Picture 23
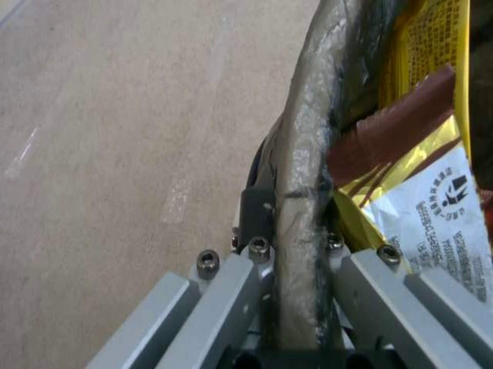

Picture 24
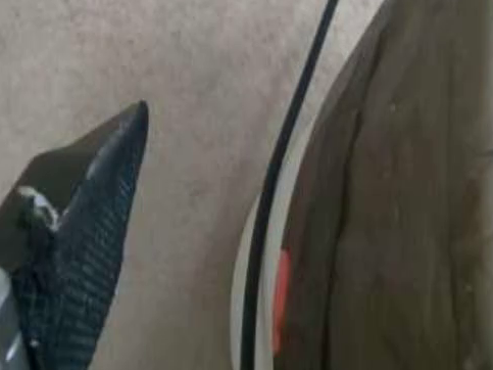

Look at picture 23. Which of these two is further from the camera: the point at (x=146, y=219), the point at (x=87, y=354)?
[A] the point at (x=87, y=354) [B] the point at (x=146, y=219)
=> B
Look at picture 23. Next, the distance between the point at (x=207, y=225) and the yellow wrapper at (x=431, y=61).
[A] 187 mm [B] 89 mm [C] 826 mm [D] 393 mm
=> D
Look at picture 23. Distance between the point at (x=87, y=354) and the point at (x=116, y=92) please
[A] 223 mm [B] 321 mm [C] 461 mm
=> C
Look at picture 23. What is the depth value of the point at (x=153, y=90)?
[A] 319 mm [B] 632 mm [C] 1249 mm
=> B
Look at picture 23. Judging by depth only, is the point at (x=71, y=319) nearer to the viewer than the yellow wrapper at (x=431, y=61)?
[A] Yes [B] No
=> B
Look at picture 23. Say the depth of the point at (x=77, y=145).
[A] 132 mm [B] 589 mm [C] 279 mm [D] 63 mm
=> B
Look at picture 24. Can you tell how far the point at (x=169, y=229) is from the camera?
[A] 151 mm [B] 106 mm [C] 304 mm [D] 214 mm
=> C
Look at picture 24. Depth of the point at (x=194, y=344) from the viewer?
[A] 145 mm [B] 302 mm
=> B
